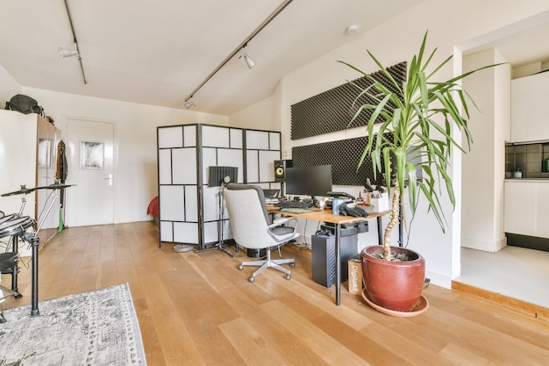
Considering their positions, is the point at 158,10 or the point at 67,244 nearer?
the point at 158,10

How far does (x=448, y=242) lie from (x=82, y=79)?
19.5ft

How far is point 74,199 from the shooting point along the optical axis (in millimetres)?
5055

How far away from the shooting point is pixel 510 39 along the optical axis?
106 inches

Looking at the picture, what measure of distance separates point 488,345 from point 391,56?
2.69 meters

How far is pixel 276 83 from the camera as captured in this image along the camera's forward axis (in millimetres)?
4492

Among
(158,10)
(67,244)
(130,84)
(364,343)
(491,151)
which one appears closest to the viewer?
(364,343)

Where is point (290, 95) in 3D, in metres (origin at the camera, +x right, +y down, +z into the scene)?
(0.28, -1.50, 4.07)

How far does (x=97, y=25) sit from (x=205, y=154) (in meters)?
1.91

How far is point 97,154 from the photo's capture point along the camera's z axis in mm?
5281

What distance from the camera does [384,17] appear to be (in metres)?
2.64

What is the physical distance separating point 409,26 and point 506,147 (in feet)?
7.97

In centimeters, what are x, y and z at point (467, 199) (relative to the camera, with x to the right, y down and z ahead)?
(263, 23, 323)

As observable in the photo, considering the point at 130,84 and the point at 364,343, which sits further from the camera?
the point at 130,84

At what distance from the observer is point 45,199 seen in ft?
12.9

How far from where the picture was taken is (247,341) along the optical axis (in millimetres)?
1536

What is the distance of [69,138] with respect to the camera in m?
5.00

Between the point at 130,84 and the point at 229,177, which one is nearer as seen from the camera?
the point at 229,177

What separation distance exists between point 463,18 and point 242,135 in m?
3.00

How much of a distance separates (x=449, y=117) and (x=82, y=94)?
254 inches

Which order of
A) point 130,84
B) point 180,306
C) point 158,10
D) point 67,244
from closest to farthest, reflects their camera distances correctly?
1. point 180,306
2. point 158,10
3. point 67,244
4. point 130,84

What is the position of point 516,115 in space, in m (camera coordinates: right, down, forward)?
(3.37, -0.94, 3.30)

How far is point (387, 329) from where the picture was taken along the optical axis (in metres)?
1.65
